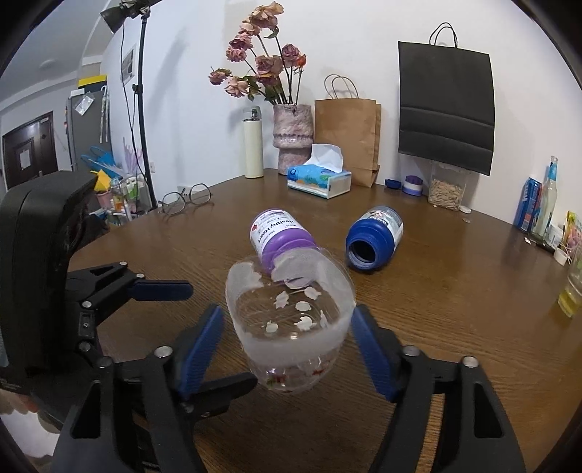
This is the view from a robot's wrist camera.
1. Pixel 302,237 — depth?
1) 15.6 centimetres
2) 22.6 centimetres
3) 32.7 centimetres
2) 22.6 centimetres
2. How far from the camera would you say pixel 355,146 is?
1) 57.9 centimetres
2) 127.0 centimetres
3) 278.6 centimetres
1) 57.9 centimetres
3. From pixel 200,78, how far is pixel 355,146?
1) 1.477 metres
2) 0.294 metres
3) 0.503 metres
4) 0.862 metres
4) 0.862 metres
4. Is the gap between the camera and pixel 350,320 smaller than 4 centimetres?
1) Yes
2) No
2) No
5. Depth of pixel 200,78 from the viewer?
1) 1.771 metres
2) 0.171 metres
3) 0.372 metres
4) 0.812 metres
4) 0.812 metres
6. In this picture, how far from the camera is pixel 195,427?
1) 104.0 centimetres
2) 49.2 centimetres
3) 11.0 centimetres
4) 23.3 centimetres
3) 11.0 centimetres
